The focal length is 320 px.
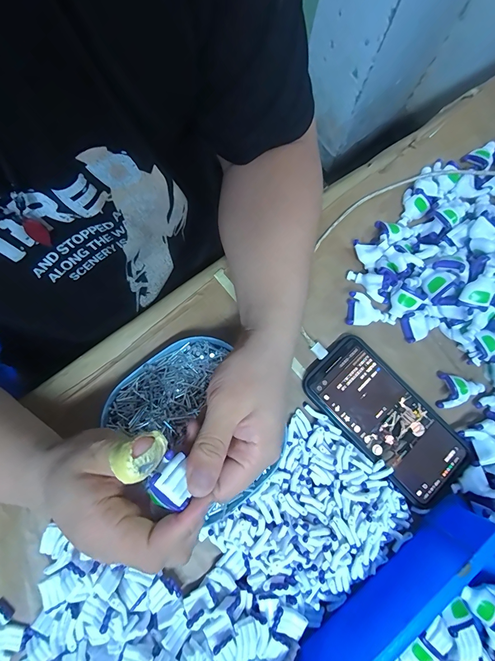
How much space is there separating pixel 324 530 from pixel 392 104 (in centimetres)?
122.7

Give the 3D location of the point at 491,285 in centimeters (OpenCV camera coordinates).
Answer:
(22.0, -4.1, 28.8)

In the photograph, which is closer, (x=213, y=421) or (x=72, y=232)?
(x=213, y=421)

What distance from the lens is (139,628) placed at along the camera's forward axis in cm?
25.7

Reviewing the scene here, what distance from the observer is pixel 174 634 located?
260 millimetres

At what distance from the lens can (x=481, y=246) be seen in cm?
30.6

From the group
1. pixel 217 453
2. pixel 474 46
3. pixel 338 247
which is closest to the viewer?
pixel 217 453

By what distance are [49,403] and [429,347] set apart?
38.2 cm

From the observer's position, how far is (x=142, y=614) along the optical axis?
0.265m

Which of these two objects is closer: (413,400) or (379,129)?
(413,400)

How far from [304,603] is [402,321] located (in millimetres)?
273

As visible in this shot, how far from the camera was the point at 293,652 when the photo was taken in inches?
10.01

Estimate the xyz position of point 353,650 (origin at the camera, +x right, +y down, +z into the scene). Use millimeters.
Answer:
(87, 262, 261)

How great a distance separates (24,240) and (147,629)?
0.333 metres

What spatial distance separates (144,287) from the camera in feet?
1.180

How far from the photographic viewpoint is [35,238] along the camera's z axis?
0.260m

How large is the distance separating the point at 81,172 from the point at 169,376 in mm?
174

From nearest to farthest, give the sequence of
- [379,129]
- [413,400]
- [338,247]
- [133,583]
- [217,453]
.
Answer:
[217,453]
[133,583]
[413,400]
[338,247]
[379,129]

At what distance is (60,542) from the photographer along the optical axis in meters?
0.273

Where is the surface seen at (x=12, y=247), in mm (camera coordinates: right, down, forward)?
(-183, -65, 249)

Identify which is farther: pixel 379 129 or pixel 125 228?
pixel 379 129

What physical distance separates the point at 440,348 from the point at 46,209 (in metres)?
0.383

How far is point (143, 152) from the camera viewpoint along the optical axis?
22.5cm
